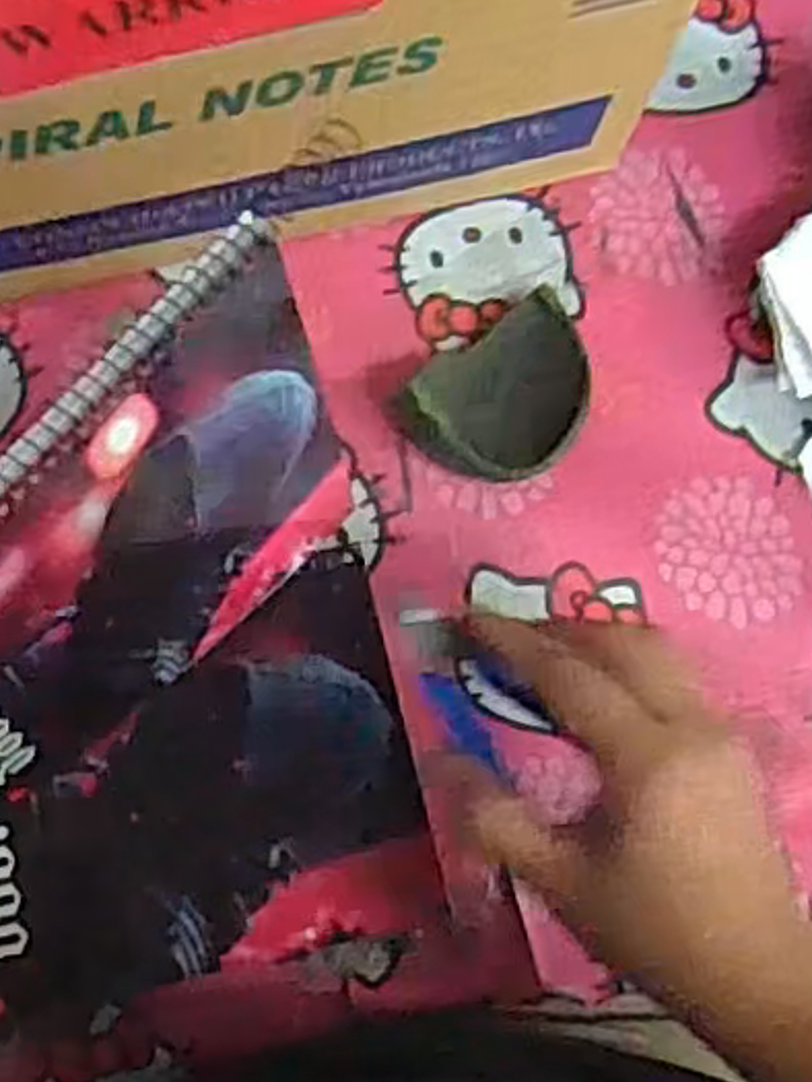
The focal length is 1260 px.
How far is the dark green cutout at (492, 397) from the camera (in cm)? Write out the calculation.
Edge pixels: (412, 446), (581, 335)
Physical size ~ 8.7 cm
Size in the image = sqrt((581 - 412)**2 + (446 - 335)**2) = 202 px
Depth = focal length * physical size / size in the image = 1260 * 8.7 / 202 = 54.3 cm
